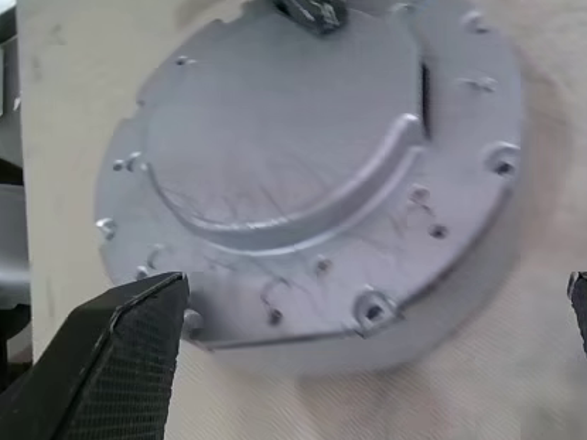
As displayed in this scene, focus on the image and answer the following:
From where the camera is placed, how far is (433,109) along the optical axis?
0.359 feet

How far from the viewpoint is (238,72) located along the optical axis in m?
0.127

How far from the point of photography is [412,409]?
118 mm

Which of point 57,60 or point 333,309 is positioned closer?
point 333,309

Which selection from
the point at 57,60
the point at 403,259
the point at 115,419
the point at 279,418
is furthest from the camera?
the point at 57,60

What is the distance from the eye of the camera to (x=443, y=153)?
10.4 cm

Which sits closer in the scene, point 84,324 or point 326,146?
point 84,324

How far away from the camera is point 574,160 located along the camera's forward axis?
124 millimetres

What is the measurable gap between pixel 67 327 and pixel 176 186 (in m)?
0.048

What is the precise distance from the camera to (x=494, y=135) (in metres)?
0.102

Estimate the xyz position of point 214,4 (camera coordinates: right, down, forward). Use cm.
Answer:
(-2.8, -7.7, 20.5)

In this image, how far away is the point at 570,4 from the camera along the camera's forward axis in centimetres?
14.4

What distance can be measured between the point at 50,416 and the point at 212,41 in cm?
10.0

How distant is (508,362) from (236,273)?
60 mm

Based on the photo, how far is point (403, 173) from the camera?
10.4 centimetres

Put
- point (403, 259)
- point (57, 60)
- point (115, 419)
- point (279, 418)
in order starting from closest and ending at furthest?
point (115, 419)
point (403, 259)
point (279, 418)
point (57, 60)

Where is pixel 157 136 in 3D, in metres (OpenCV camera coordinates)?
(-0.030, -0.018, 0.127)

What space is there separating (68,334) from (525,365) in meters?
0.089

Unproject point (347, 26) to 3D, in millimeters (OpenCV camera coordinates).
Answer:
(12, -41, 121)

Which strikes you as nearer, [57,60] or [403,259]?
[403,259]

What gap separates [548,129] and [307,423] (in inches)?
3.53

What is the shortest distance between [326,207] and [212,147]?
32 mm

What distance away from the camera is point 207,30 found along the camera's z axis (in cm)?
14.0
